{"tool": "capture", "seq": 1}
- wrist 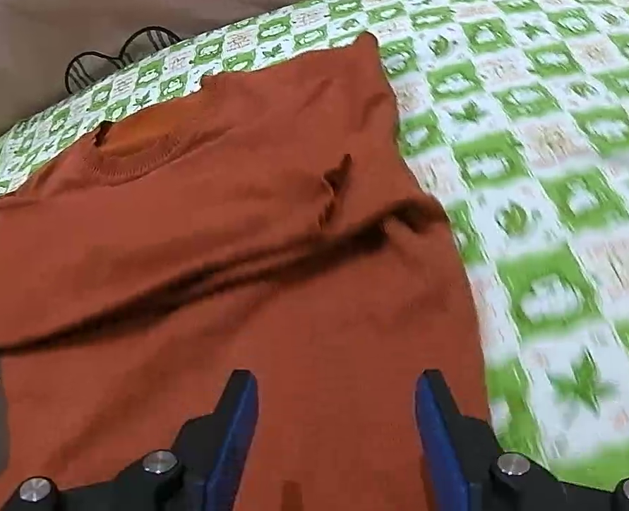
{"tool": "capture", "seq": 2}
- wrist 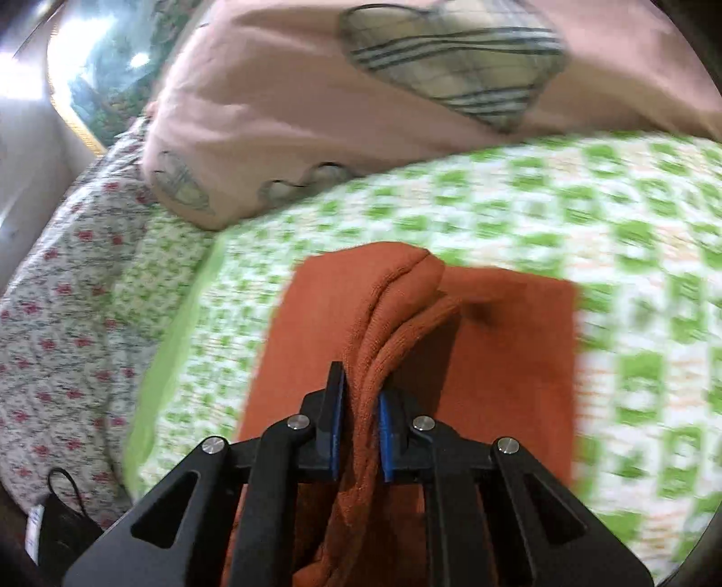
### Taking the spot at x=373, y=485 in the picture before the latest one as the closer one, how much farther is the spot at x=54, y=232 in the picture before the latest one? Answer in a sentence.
Along the optical axis, the spot at x=54, y=232 in the picture before the latest one is offset behind the spot at x=373, y=485 in the picture before the latest one by 7.6 inches.

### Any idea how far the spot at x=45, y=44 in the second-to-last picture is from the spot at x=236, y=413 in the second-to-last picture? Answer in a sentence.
Going straight from the spot at x=45, y=44 in the second-to-last picture to the spot at x=236, y=413 in the second-to-last picture covers 24.2 inches.

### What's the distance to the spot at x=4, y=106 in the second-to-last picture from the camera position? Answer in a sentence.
From the lens, the spot at x=4, y=106 in the second-to-last picture is about 21.7 inches away.

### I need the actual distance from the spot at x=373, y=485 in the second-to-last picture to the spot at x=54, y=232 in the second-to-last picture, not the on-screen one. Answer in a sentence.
As the crow flies, the spot at x=373, y=485 in the second-to-last picture to the spot at x=54, y=232 in the second-to-last picture is 13.3 inches.

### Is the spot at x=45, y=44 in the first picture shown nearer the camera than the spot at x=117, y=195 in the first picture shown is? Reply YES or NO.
NO

